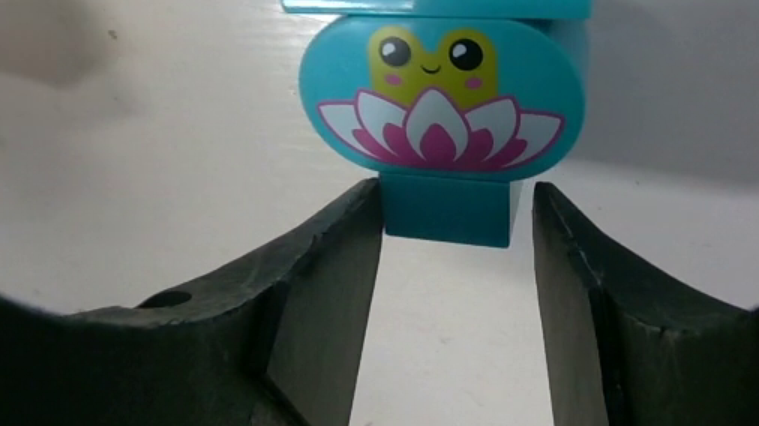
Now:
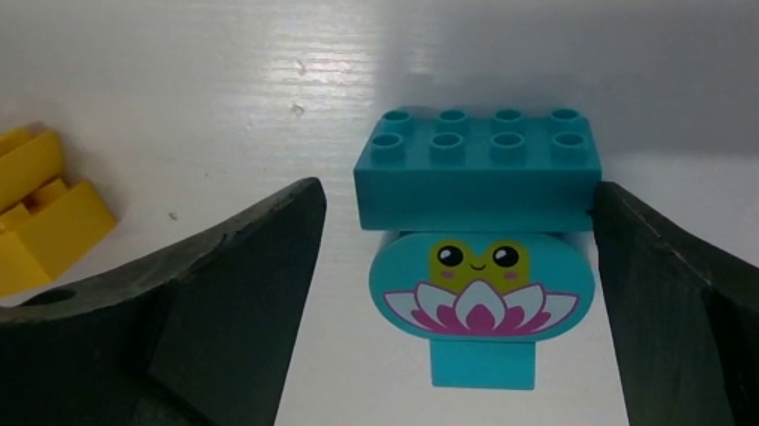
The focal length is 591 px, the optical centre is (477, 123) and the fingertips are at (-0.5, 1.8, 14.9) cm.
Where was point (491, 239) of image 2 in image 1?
[446, 28]
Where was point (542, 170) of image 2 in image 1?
out of view
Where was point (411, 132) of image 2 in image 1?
out of view
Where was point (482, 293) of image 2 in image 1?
[438, 108]
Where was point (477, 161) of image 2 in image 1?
out of view
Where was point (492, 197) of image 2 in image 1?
out of view
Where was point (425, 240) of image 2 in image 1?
[362, 28]
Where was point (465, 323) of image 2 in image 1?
[419, 150]
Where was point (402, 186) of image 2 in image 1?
out of view
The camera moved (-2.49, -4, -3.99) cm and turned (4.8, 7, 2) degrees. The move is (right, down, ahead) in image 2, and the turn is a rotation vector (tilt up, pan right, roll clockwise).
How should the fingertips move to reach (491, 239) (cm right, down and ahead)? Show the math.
In image 1: (446, 28)
Lens distortion: small
Without the rotation = (446, 28) rotated by (-4.8, -7, -2) degrees = (371, 80)
Shift in y = 80 − 239 = -159 px
Pixels from centre = 80 − 123 = -43 px
Depth = (focal length × move down − pixels from centre × move ahead) ÷ shift = (591 × (-4) − (-43) × (-3.99)) ÷ (-159) = (-2364 − 171.57) ÷ (-159) = -2535.57 ÷ (-159) = 15.9 cm
Right of the camera = (x − centre x) × depth ÷ focal length = (491 − 477) × 15.9 ÷ 591 = 0.4 cm
Down from the camera = (y − centre y) × depth ÷ focal length = (239 − 123) × 15.9 ÷ 591 = 3.1 cm
Offset = (right, down, depth) − fingertips = (0.4, 3.1, 15.9) − (-0.5, 1.8, 14.9) = (0.9, 1.3, 1.0) cm
Would closing now pinch that exact spot? maybe
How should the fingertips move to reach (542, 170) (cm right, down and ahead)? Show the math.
In image 1: out of view, so can't triangulate
Depth ≈ 15.0 cm
Right of the camera = (x − centre x) × depth ÷ focal length = (542 − 477) × 15.0 ÷ 591 = 1.6 cm
Down from the camera = (y − centre y) × depth ÷ focal length = (170 − 123) × 15.0 ÷ 591 = 1.2 cm
Offset = (right, down, depth) − fingertips = (1.6, 1.2, 15.0) − (-0.5, 1.8, 14.9) = (2.1, -0.6, 0.1) cm
Would closing now pinch that exact spot? maybe
